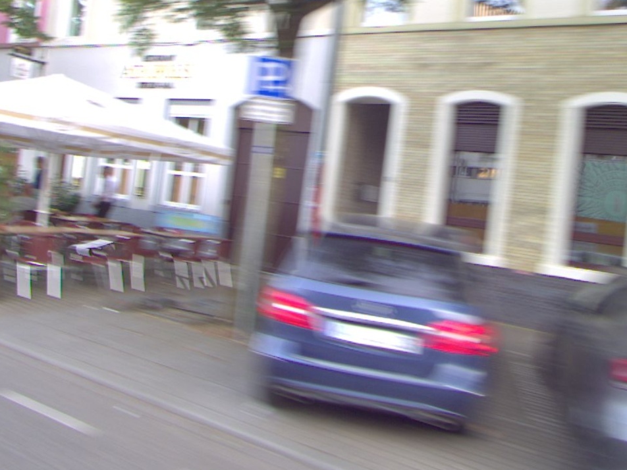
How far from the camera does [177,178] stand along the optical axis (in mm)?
15705

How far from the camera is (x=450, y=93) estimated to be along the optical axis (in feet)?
36.3

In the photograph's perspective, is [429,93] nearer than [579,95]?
No

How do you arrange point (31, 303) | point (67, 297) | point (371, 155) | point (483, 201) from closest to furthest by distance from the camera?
point (31, 303), point (67, 297), point (371, 155), point (483, 201)

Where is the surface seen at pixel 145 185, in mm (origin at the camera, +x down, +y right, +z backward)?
(-1115, -3853, -15479)

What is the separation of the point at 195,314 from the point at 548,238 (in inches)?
216

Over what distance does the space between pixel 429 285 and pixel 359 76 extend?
8.27 metres

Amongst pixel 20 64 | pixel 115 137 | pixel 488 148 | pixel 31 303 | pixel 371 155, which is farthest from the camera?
pixel 20 64

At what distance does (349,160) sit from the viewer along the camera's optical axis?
42.0 ft

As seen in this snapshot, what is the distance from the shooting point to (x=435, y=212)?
36.5ft

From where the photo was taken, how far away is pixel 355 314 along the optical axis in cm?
451

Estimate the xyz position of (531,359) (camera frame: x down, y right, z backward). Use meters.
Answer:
(1.51, 2.76, -8.02)

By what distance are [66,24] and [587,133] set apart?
14.1m

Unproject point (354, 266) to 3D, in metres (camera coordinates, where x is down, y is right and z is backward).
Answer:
(0.22, 0.30, -4.66)

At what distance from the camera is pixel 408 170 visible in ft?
37.6

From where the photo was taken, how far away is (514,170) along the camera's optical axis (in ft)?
33.8

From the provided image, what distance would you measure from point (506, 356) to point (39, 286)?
6.45m

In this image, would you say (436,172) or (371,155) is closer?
(436,172)

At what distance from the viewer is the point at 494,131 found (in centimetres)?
1070

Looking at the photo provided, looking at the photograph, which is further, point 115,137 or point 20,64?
point 20,64

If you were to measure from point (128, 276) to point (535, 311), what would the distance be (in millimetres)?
6690

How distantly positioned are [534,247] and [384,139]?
496cm

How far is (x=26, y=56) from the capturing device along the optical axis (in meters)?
17.8
